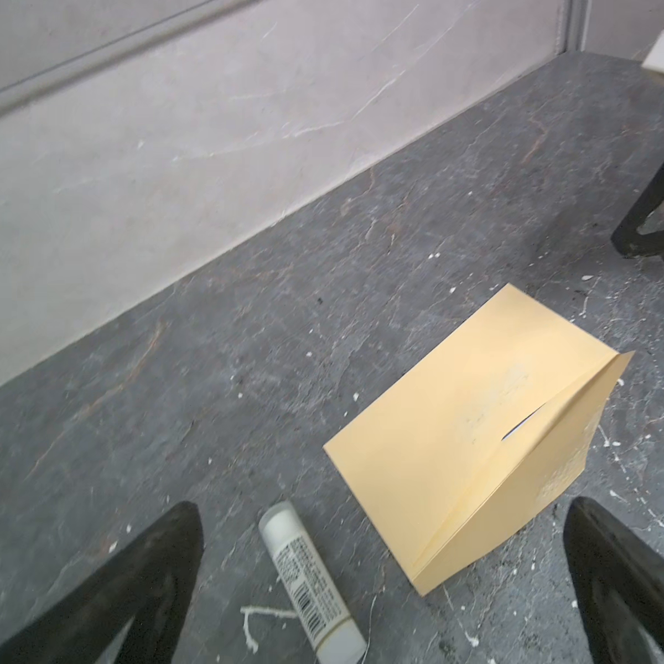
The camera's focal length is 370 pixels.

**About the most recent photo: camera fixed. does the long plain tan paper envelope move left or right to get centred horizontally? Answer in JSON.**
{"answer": "left"}

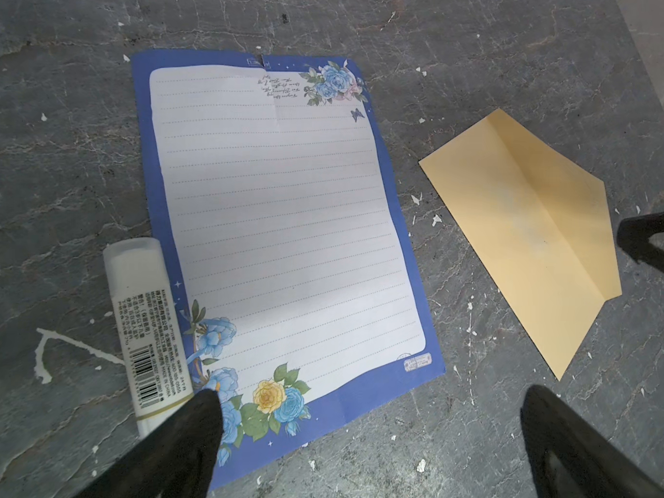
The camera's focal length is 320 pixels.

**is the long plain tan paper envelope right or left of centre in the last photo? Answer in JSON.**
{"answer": "right"}

